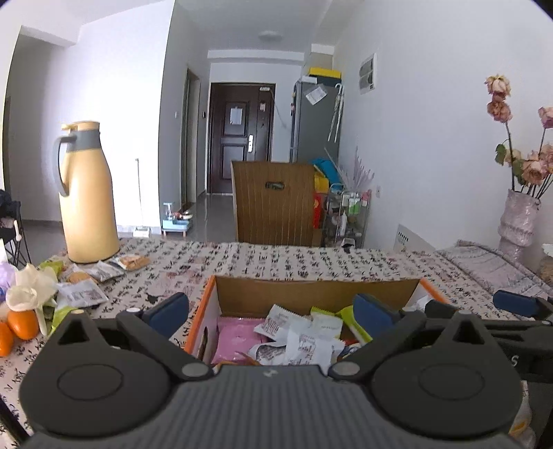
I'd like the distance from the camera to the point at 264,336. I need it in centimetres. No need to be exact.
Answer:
Looks like 31 centimetres.
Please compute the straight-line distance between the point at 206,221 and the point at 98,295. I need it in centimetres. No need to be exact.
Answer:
Approximately 288 centimetres.
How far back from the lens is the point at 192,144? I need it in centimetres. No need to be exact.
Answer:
Its depth is about 370 centimetres.
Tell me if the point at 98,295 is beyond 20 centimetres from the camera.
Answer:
Yes
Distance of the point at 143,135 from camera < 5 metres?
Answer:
Yes
